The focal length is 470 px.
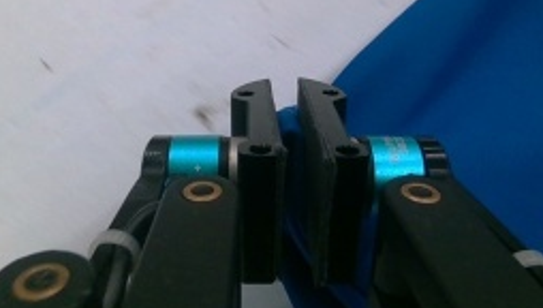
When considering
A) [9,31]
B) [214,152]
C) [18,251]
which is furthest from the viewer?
[9,31]

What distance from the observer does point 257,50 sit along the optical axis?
0.17 metres

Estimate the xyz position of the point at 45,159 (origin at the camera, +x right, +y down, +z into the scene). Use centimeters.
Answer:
(-7.0, 0.2, 14.0)

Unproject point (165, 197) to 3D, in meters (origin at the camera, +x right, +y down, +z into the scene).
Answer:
(-0.016, 0.007, 0.072)

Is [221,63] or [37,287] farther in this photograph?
[221,63]

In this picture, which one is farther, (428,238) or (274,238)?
(274,238)

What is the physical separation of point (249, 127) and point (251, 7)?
0.10 meters

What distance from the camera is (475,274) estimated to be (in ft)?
0.19

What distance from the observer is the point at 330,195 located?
84 millimetres

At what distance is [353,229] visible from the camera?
87mm

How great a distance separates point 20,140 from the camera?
141mm

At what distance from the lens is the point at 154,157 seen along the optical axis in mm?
86

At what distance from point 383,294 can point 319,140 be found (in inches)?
1.13

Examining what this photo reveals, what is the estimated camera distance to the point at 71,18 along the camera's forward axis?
0.538 ft

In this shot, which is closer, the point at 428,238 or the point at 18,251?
the point at 428,238

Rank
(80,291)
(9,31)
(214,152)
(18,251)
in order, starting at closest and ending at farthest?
1. (80,291)
2. (214,152)
3. (18,251)
4. (9,31)

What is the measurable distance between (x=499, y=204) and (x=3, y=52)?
164mm

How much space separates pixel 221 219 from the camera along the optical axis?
0.223ft

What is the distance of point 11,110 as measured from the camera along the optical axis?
0.478 feet

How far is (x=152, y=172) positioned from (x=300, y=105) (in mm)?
43

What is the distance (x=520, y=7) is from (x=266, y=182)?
142 millimetres

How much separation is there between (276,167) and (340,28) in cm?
10.4

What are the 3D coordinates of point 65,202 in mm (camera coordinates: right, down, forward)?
(-61, 14, 135)
